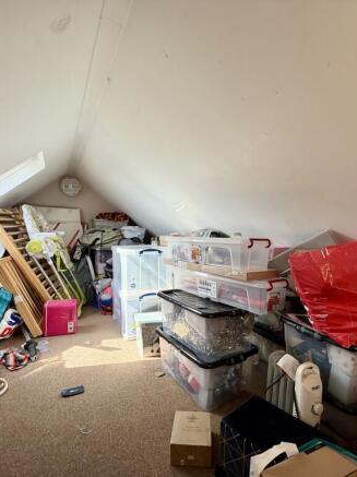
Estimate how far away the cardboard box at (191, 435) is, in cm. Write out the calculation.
Edge pixels: (190, 411), (190, 467)
Actual size ≈ 25.7 cm
Size in the image = 467 - 411 = 56 px
Focal length ≈ 260 px
Distance = focal length · actual size / size in the image = 260 · 25.7 / 56 = 119.3 cm
